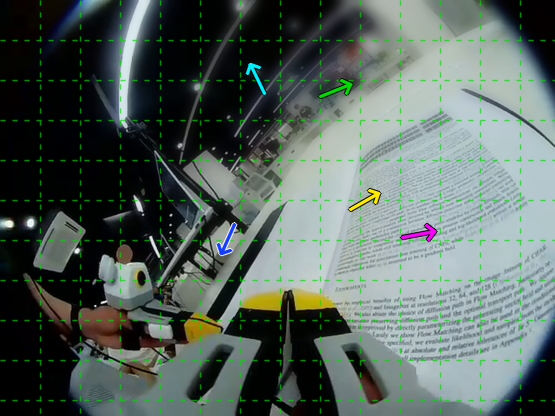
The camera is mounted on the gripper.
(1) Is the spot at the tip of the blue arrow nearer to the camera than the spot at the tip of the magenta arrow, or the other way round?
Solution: spot at the tip of the magenta arrow
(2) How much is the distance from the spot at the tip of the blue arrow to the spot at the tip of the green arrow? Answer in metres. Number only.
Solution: 4.14
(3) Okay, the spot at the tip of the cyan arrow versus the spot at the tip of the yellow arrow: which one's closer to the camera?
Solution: spot at the tip of the yellow arrow
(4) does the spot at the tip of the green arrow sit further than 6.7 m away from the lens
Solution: no
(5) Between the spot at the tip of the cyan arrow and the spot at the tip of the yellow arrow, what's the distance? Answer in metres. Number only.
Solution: 4.51
